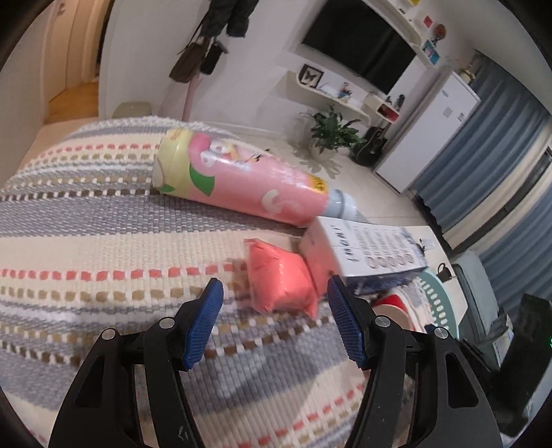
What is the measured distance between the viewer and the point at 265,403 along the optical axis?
0.100m

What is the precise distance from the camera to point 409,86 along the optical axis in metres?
1.605

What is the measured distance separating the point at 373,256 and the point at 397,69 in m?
2.228

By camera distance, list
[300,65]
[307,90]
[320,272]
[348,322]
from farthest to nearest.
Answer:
[307,90] → [300,65] → [320,272] → [348,322]

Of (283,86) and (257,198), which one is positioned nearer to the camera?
(257,198)

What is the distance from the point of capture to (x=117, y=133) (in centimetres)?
15.7

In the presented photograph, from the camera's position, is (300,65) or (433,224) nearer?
(300,65)

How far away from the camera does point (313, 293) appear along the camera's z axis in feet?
0.452

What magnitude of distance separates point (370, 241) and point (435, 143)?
8.305ft

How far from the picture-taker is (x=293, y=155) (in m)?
1.771

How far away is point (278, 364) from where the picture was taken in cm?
11.9

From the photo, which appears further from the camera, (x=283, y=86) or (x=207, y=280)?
(x=283, y=86)

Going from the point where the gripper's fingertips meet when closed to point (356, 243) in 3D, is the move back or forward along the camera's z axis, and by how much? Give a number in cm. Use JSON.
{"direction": "forward", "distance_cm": 2.4}

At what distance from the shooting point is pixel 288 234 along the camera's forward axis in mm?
187

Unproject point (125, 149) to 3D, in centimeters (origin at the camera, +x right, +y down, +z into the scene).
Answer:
(-14.3, -7.5, 15.3)

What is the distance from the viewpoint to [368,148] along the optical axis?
216.3cm

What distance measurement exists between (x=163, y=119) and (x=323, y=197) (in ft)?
0.683

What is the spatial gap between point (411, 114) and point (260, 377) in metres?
2.916

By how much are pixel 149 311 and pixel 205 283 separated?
0.042 m

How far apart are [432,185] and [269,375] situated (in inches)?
116.09

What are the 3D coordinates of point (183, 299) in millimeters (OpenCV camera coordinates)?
(-58, 44, 118)

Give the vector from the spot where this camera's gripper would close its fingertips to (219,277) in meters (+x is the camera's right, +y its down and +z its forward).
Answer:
(-0.038, -0.002, 0.006)

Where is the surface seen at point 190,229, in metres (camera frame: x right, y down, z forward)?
(-0.062, 0.001, 0.146)

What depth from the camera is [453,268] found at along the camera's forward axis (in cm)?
116.9

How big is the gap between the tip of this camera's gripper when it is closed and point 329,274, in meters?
0.038

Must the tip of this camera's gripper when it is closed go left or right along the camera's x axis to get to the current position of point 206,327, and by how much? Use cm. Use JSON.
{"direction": "left", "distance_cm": 3.2}

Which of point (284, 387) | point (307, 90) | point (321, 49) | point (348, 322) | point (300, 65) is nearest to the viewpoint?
point (348, 322)
